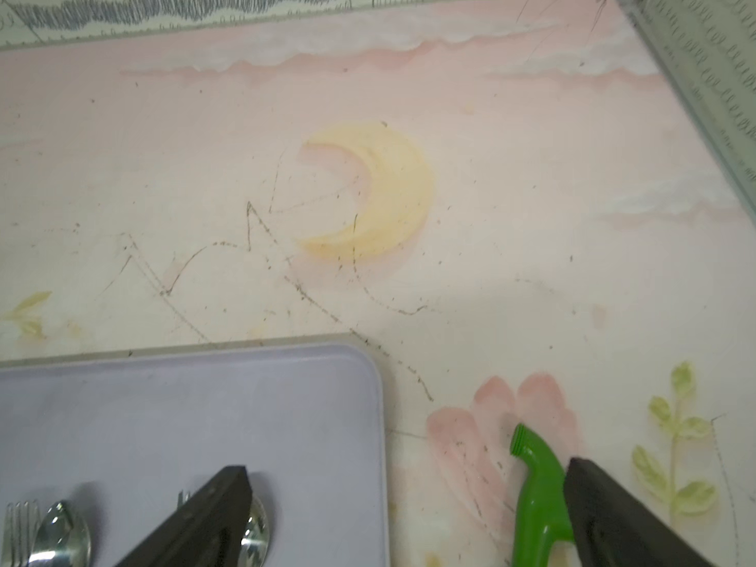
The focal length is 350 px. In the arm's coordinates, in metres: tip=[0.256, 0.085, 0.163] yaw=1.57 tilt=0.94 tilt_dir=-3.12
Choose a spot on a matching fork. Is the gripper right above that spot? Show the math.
Matching fork: at (22, 516)
Going straight down, the gripper lands at: (412, 480)
Error right in the picture ≈ -0.256 m
Error up in the picture ≈ -0.023 m
Picture right, in the arm's axes = (cos(yaw), sin(yaw)) = (cos(1.57), sin(1.57)) = (0.001, 1.000)
Picture up, in the arm's axes = (-sin(yaw), cos(yaw)) = (-1.000, 0.001)
Move = error right × picture right + error up × picture up = -0.256 × (0.001, 1.000) + (-0.023) × (-1.000, 0.001) = (0.023, -0.256) m
Goal = tip + move = (0.256, 0.085) + (0.023, -0.256) = (0.279, -0.171) m
Length of the move = √(0.023² + (-0.256)²) = 0.257 m
Lined up (within 0.02 m)? 0.257 ≥ 0.02, so no
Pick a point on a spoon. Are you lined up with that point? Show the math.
Spoon: at (60, 555)
Going straight down, the gripper lands at: (412, 480)
Error right in the picture ≈ -0.217 m
Error up in the picture ≈ -0.041 m
Picture right, in the arm's axes = (cos(yaw), sin(yaw)) = (cos(1.57), sin(1.57)) = (0.001, 1.000)
Picture up, in the arm's axes = (-sin(yaw), cos(yaw)) = (-1.000, 0.001)
Move = error right × picture right + error up × picture up = -0.217 × (0.001, 1.000) + (-0.041) × (-1.000, 0.001) = (0.041, -0.217) m
Goal = tip + move = (0.256, 0.085) + (0.041, -0.217) = (0.297, -0.132) m
Length of the move = √(0.041² + (-0.217)²) = 0.221 m
Lined up (within 0.02 m)? 0.221 ≥ 0.02, so no
